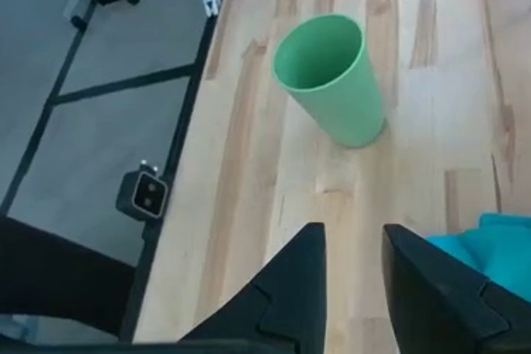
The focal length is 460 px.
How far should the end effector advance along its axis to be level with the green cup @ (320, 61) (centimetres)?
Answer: 36.0cm.
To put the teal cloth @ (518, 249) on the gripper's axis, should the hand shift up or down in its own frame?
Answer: Down.
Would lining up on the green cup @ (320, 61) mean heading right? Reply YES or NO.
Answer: NO.
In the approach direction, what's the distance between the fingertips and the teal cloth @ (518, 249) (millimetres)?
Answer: 185mm.
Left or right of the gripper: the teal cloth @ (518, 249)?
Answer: Right.
